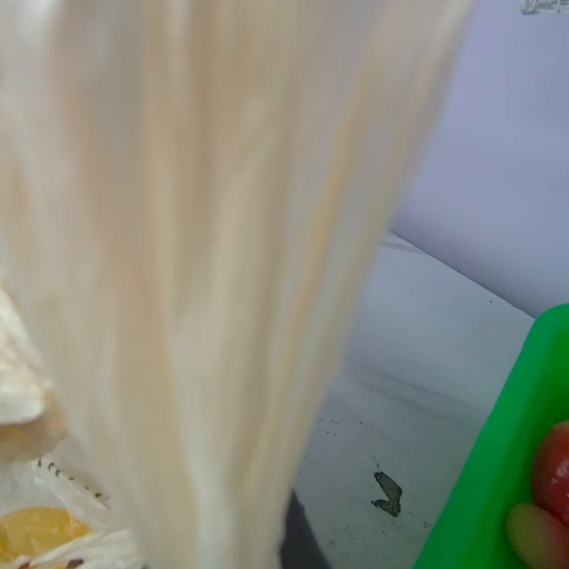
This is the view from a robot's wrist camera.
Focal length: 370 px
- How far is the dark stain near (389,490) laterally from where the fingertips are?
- right: 13.6 cm
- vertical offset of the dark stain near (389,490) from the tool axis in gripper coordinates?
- down: 22.0 cm
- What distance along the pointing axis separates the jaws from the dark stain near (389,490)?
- roughly 12.4 cm
